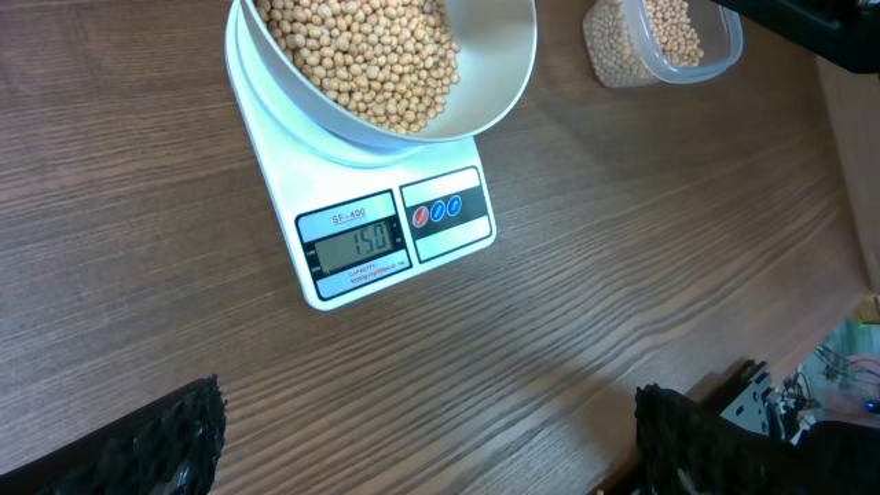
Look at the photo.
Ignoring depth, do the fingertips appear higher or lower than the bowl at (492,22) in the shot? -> In the shot, the fingertips appear lower than the bowl at (492,22).
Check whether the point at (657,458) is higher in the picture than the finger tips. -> No.
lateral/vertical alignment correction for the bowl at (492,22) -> Slide 3.3 centimetres right and 7.7 centimetres up.
